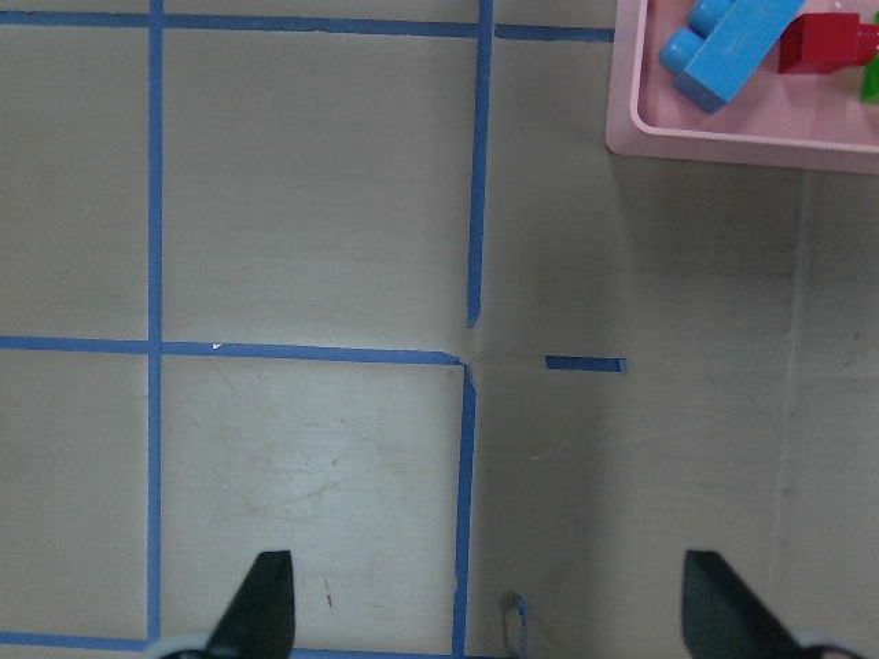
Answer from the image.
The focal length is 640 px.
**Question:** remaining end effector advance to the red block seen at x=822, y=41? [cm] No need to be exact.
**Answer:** around 29 cm

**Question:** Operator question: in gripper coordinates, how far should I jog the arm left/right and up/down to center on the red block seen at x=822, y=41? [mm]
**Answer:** 237 mm right, 220 mm up

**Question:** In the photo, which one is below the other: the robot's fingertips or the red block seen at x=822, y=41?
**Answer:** the robot's fingertips

